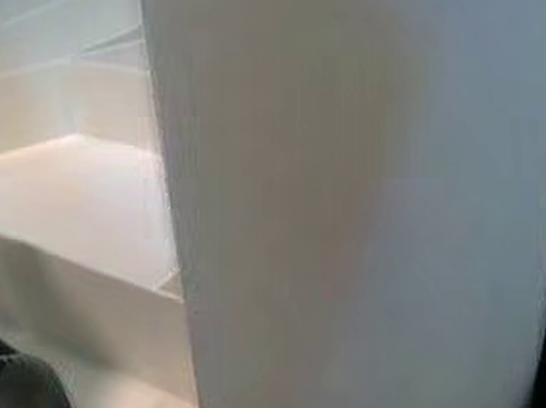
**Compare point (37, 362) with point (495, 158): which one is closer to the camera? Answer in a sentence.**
Pretty sure it's point (495, 158).

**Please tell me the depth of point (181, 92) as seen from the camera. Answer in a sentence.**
Point (181, 92) sits about 6.5 cm away.

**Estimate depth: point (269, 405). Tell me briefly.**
7.6 cm.

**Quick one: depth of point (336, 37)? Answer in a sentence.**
I'd estimate 5.9 cm.

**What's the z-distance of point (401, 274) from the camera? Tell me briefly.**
About 6.6 cm.

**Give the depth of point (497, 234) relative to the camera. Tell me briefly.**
Close to 6.7 cm.

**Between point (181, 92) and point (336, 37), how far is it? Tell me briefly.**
roughly 1.4 cm

